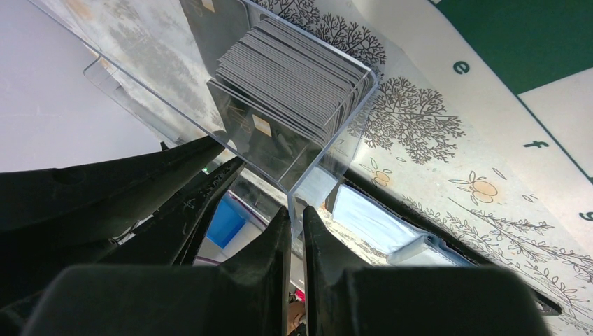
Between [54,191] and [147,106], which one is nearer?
[54,191]

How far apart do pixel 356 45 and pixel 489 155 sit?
0.07 m

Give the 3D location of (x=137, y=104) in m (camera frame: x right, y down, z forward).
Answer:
(-0.366, -0.151, 0.679)

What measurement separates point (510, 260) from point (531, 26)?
0.449 ft

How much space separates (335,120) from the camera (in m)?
0.11

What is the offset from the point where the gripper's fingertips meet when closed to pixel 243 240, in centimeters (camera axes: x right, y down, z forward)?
(-16.9, 19.2, 77.4)

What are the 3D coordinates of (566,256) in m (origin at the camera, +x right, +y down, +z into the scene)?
(0.119, 0.038, 0.134)

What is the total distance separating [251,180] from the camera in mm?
481

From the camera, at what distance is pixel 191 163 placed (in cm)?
13.9

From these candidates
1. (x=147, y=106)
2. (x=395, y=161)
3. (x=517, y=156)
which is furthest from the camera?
(x=147, y=106)

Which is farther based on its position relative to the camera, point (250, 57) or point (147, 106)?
point (147, 106)

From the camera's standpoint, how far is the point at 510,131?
10.1cm

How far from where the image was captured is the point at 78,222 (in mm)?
101

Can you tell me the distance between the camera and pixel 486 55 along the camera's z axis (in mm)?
87

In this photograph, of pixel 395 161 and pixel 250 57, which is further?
pixel 395 161

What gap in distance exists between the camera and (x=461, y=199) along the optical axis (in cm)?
15.1

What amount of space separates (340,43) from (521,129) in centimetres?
7.2

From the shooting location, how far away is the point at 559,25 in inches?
2.77

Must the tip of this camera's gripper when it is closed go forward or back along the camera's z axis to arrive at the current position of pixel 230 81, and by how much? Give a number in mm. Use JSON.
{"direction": "back", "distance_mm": 30}

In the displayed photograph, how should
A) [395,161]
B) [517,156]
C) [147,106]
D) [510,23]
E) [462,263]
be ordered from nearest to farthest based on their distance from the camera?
[510,23], [517,156], [395,161], [462,263], [147,106]

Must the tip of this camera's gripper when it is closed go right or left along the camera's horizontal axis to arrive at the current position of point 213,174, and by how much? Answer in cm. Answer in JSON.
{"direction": "left", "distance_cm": 3.9}

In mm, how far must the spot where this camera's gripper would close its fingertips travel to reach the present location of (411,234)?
99

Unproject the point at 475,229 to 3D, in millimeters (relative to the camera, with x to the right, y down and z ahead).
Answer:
(96, 32, 165)

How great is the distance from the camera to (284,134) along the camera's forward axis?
0.391 ft

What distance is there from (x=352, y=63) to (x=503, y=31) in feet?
0.17

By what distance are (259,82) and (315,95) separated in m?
0.02

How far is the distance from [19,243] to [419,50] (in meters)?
0.14
